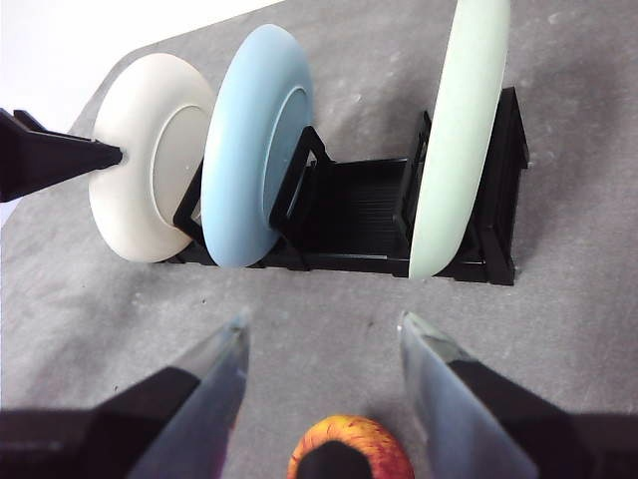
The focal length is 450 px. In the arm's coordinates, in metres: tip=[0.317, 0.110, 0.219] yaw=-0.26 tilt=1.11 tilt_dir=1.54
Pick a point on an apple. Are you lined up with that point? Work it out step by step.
Apple: pixel (389, 451)
Going straight down, the gripper lands at: (463, 476)
Gap right in the picture ≈ -0.033 m
Gap up in the picture ≈ 0.007 m
Picture right, in the arm's axes = (cos(yaw), sin(yaw)) = (cos(-0.26), sin(-0.26)) = (0.966, -0.257)
Picture up, in the arm's axes = (-sin(yaw), cos(yaw)) = (0.257, 0.966)
Move = gap right × picture right + gap up × picture up = -0.033 × (0.966, -0.257) + 0.007 × (0.257, 0.966) = (-0.030, 0.015) m
New position = tip + move = (0.317, 0.110) + (-0.030, 0.015) = (0.287, 0.125) m
Length of the move = √((-0.030)² + 0.015²) = 0.034 m
Lined up (within 0.02 m)? 0.034 ≥ 0.02, so no
